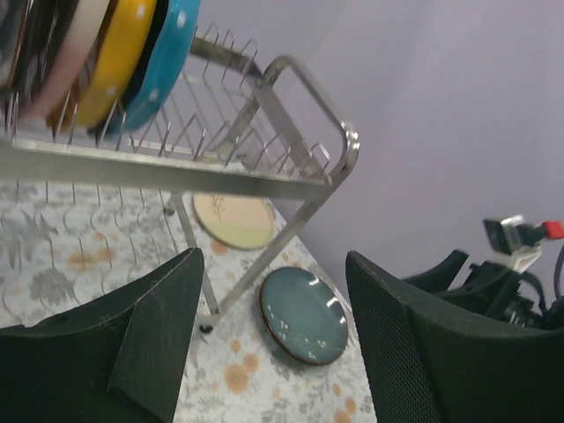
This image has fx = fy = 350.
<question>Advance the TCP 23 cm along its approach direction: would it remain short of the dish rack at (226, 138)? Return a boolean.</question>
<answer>true</answer>
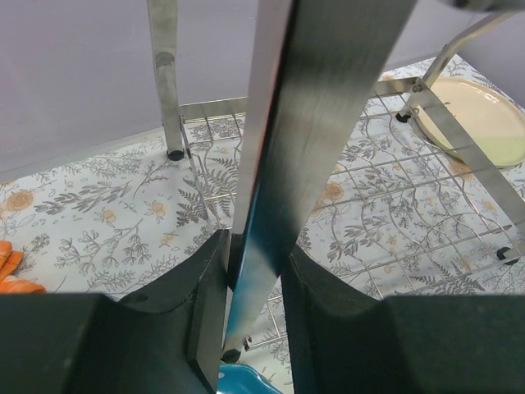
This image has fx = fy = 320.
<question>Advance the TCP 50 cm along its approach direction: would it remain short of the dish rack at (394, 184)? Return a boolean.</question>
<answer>false</answer>
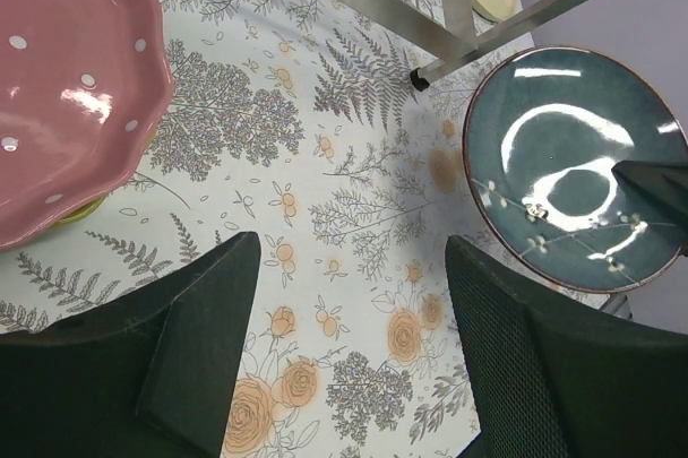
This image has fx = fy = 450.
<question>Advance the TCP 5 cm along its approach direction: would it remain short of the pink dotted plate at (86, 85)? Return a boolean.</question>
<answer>true</answer>
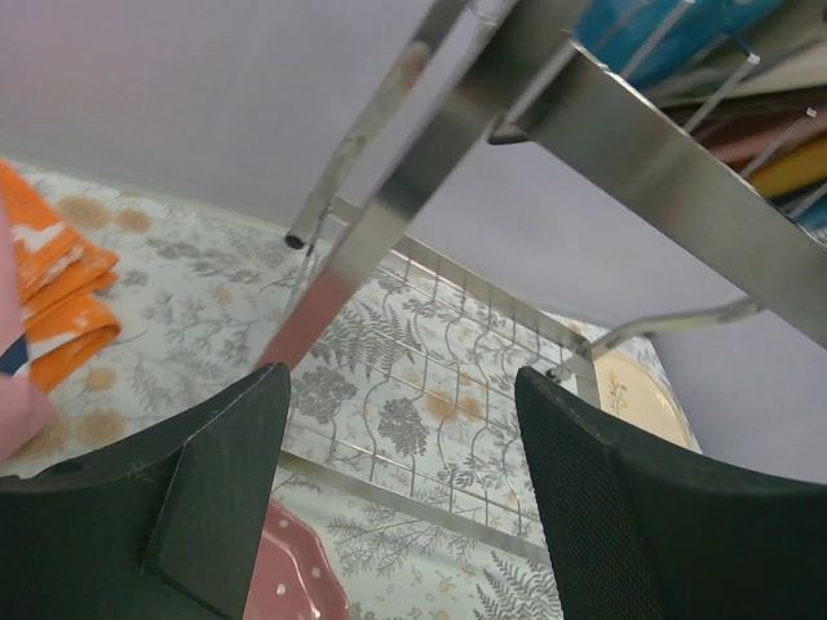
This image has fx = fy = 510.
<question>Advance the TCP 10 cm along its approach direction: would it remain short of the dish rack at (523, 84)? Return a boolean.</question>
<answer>false</answer>
